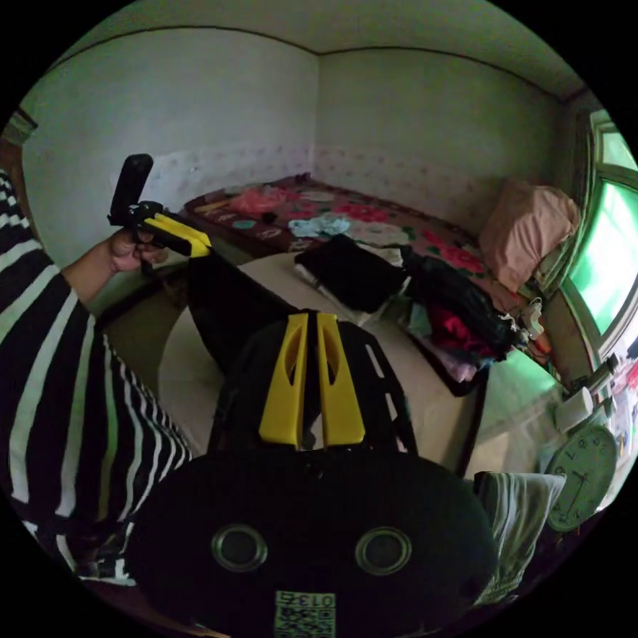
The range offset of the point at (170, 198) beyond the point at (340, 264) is 0.7 m.
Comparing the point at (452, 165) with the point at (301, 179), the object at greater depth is the point at (301, 179).
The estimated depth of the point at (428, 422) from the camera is 0.5 m.
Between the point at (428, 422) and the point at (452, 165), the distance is 2.5 m.
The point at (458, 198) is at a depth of 1.7 m.
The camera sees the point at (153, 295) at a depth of 1.7 m.
